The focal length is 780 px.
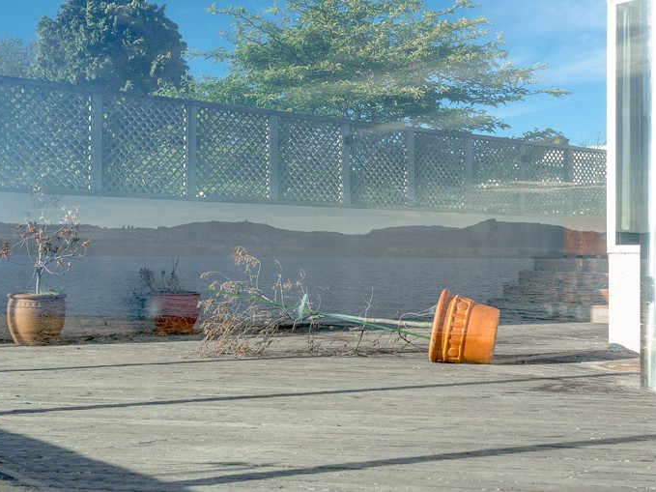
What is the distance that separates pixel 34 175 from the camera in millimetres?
7365

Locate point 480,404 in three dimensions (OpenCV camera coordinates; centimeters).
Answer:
(72, 74, 364)

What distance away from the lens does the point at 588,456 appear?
2627 millimetres

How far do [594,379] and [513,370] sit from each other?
20.9 inches

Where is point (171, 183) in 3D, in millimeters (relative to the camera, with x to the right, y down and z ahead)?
(-1647, -661, 8163)

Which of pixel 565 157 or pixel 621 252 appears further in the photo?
pixel 565 157

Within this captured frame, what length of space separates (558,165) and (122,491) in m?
9.70

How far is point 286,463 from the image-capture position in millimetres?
2533

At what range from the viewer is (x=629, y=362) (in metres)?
5.25

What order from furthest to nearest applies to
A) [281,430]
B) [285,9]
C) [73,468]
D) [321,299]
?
[285,9], [321,299], [281,430], [73,468]

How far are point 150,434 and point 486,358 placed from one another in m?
2.84

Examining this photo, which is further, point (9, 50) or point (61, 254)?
point (9, 50)

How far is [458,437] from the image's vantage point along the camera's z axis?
2.92m

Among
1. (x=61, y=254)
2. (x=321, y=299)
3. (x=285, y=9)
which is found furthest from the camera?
(x=285, y=9)

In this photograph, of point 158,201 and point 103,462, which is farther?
point 158,201

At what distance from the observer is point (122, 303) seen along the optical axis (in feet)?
26.0

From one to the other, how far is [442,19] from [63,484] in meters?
9.61

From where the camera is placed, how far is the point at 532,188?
10.7m

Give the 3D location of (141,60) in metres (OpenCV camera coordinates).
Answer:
(-2.50, -2.49, 10.40)

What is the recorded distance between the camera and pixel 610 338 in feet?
19.3

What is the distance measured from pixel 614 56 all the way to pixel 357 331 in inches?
134

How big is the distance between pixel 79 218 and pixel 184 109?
66.9 inches

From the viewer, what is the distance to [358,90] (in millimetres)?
10258
